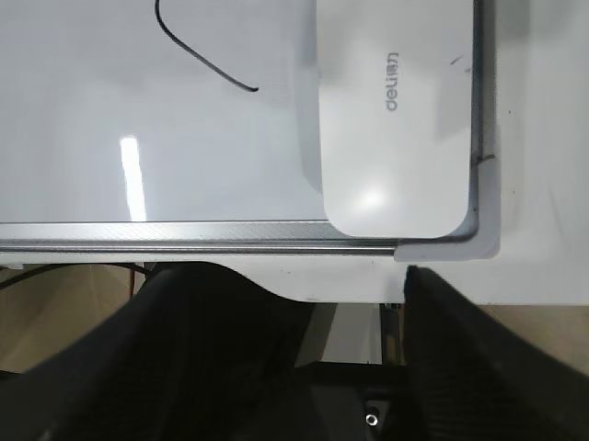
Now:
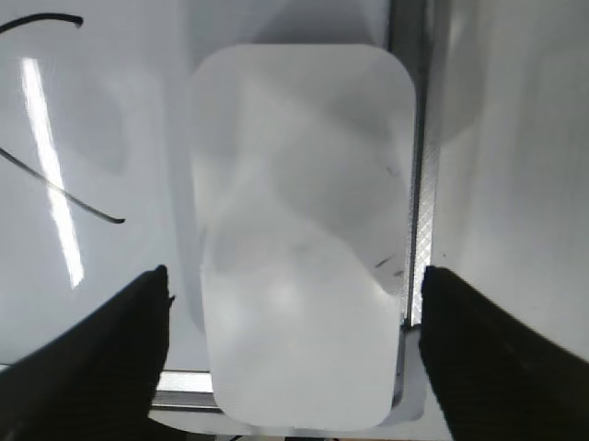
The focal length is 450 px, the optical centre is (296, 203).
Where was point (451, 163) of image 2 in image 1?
[508, 28]
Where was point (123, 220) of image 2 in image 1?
[257, 88]
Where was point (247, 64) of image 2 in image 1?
out of view
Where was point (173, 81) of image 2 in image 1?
out of view
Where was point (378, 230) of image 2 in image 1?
[451, 36]
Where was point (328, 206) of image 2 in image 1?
[412, 22]
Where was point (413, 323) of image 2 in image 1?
[485, 155]
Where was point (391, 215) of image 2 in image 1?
[460, 23]
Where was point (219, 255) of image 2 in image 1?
[333, 71]
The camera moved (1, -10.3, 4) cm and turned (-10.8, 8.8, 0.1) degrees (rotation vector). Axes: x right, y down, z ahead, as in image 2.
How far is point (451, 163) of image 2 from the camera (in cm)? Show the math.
Match in image 1: (508, 28)
Lens distortion: small
Corrected for the turn = (508, 28) rotated by (10.8, -8.8, -0.1) degrees = (444, -64)
Parallax in y = -64 - 163 = -227 px
Pixels from centre = -64 - 203 = -267 px
Depth = (focal length · move down - pixels from centre · move ahead) / parallax = (450 · (-10.3) - (-267) · 4) / (-227) = (-4635 - (-1068)) / (-227) = -3567 / (-227) = 15.7 cm
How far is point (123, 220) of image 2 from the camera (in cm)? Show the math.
Match in image 1: (257, 88)
Lens distortion: small
Corrected for the turn = (257, 88) rotated by (10.8, -8.8, -0.1) degrees = (180, -13)
Parallax in y = -13 - 220 = -233 px
Pixels from centre = -13 - 203 = -216 px
Depth = (focal length · move down - pixels from centre · move ahead) / parallax = (450 · (-10.3) - (-216) · 4) / (-233) = (-4635 - (-864)) / (-233) = -3771 / (-233) = 16.2 cm
